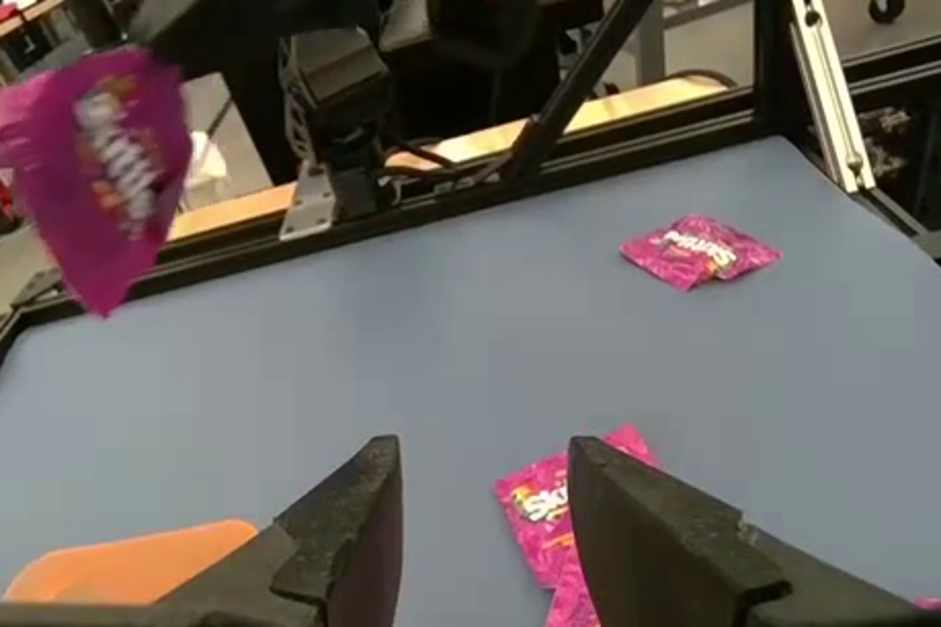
The true width of the magenta packet at [87, 134] is 5.9 centimetres.
Looking through the camera, the magenta packet at [87, 134] is about 19.8 centimetres away.
